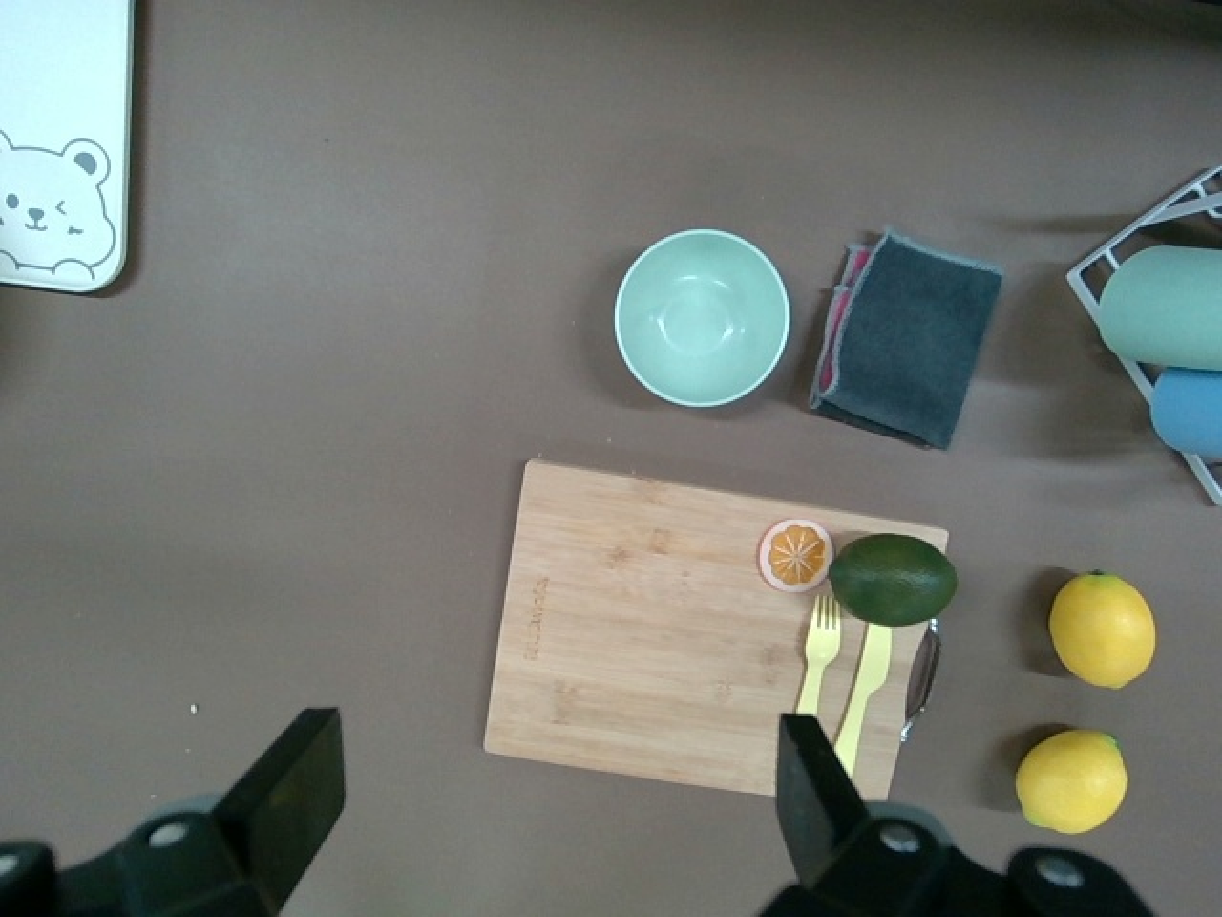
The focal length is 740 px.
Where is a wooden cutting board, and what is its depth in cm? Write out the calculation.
Pixel: (650, 621)
Endpoints: (688, 784), (736, 494)
Apparent size = sqrt((736 - 688)^2 + (784 - 494)^2) = 294 px
Physical size ≈ 24.0 cm
Depth = focal length * physical size / apparent size = 740 * 24.0 / 294 = 60.4 cm
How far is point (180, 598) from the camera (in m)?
0.59
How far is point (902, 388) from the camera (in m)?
0.54
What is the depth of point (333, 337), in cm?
56.3
